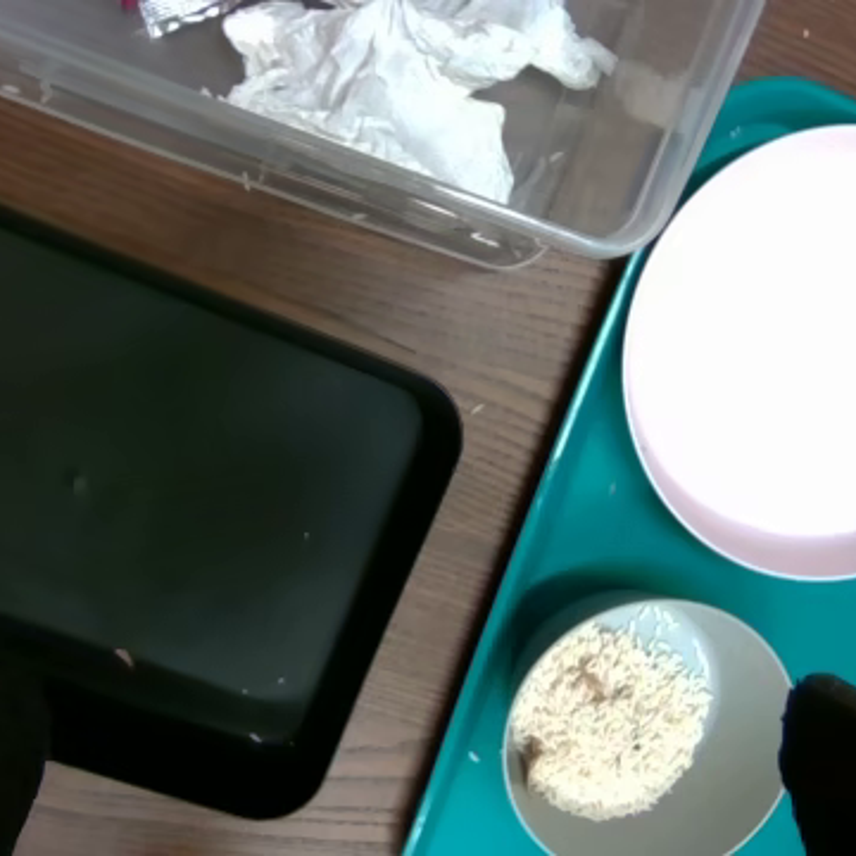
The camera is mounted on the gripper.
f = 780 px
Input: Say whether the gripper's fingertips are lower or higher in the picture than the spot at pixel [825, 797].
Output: The gripper's fingertips are higher in the picture.
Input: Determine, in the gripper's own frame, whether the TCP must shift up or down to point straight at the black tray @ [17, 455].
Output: It's down in the gripper's frame.
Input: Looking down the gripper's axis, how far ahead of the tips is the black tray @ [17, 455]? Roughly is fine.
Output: The black tray @ [17, 455]: 20 cm.
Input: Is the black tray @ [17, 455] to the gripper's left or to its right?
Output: Left, I think.
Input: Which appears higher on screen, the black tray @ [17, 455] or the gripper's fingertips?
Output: The black tray @ [17, 455] is higher in the image.
